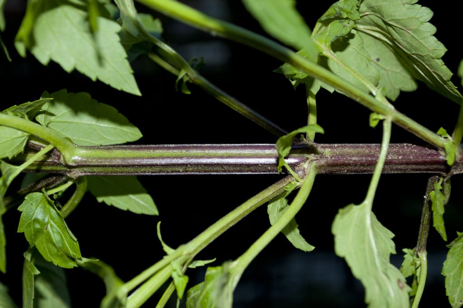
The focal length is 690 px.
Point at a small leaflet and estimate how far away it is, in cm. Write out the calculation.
Location: (85, 119)
Opposite edges: (43, 106), (140, 137)
Size in pixels = sqrt((140 - 43)^2 + (137 - 106)^2) = 102 px
Physical size ≈ 3.1 cm
Depth = focal length * physical size / size in pixels = 690 * 3.1 / 102 = 21.0 cm
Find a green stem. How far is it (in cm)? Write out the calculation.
Location: (211, 231)
Opposite edges: (125, 288), (292, 177)
Size in pixels = sqrt((292 - 125)^2 + (288 - 177)^2) = 201 px
Physical size ≈ 5.3 cm
Depth = focal length * physical size / size in pixels = 690 * 5.3 / 201 = 18.2 cm
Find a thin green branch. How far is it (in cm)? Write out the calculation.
Location: (277, 224)
Opposite edges: (236, 281), (315, 165)
Size in pixels = sqrt((315 - 236)^2 + (281 - 165)^2) = 140 px
Physical size ≈ 3.6 cm
Depth = focal length * physical size / size in pixels = 690 * 3.6 / 140 = 17.7 cm
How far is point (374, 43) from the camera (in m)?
0.223
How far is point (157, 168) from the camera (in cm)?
19.9
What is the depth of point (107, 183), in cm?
22.9
